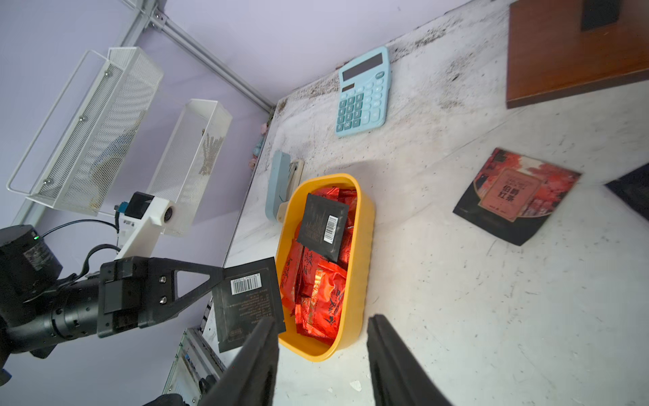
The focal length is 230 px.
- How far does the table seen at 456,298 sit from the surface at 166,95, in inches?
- The distance separating the surface at 166,95 and the table seen at 456,298 is roughly 30.9 inches.
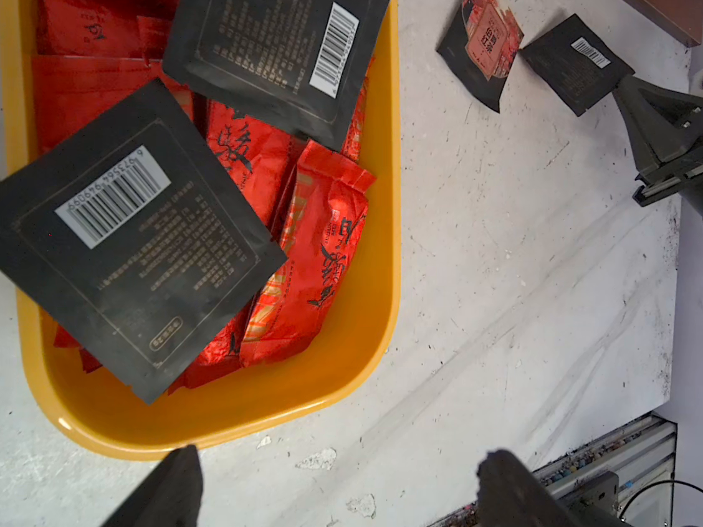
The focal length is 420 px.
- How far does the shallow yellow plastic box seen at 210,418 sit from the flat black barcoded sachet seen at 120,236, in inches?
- The distance separating the flat black barcoded sachet seen at 120,236 and the shallow yellow plastic box seen at 210,418 is roughly 3.3 inches.
